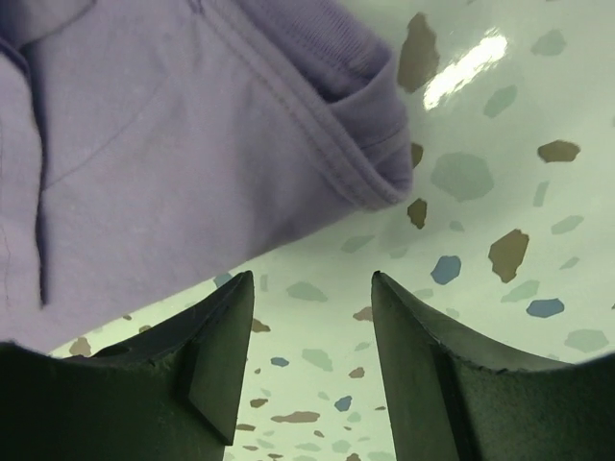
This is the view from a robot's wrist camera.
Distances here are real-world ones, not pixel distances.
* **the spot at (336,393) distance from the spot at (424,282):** 3.6 in
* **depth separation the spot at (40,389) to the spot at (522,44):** 3.0 in
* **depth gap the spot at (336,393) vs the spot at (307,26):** 4.0 in
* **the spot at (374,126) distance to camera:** 4.7 in
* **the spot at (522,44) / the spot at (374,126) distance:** 2.0 in
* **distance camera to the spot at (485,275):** 6.4 in
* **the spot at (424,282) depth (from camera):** 6.6 in
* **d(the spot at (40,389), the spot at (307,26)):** 4.5 in
